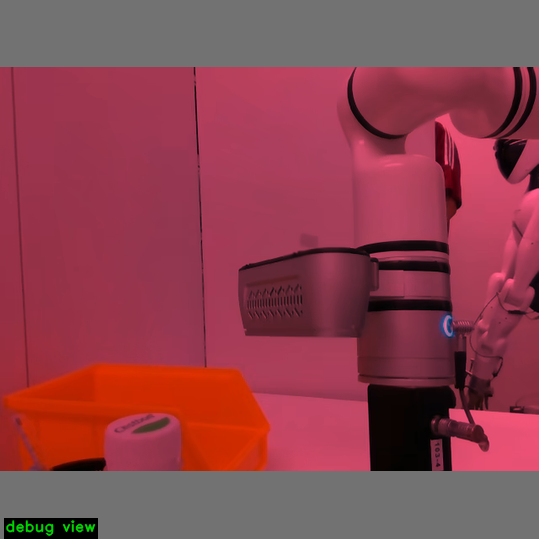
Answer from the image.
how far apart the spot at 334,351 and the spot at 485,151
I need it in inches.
72.4 inches.
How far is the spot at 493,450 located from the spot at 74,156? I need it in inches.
24.3 inches.
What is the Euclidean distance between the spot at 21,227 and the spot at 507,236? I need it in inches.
88.2 inches.
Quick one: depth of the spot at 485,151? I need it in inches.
91.9 inches.
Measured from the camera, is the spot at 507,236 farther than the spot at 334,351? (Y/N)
Y.
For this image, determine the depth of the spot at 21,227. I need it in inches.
21.7 inches.
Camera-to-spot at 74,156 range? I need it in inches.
24.8 inches.
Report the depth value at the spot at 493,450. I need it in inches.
24.5 inches.
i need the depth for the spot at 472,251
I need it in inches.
93.9 inches.
